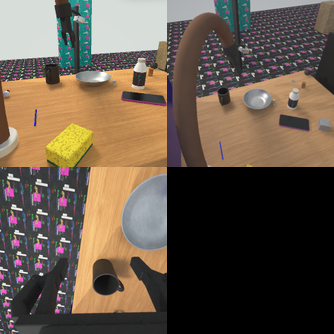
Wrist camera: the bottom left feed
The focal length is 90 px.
Work out whether the mug @ (105, 280) or the spot at (7, 214) is the more distant one.
Answer: the spot at (7, 214)
Checking: how far is the bowl @ (158, 211) from my camera right now in inches?
Answer: 8.7 inches
Which is nearer to us in this shot, the spot at (134, 227) or the spot at (14, 252)?
Answer: the spot at (134, 227)
camera to the spot at (72, 265) distance pls
[inches]
Answer: 46.2 inches
Need the camera-distance difference: the spot at (17, 172) minus the spot at (149, 176). [inches]
Answer: 27.2 inches
How far would I have to move to get from the spot at (113, 174) to the bowl @ (158, 211) in a straight line in inches?
Answer: 5.8 inches
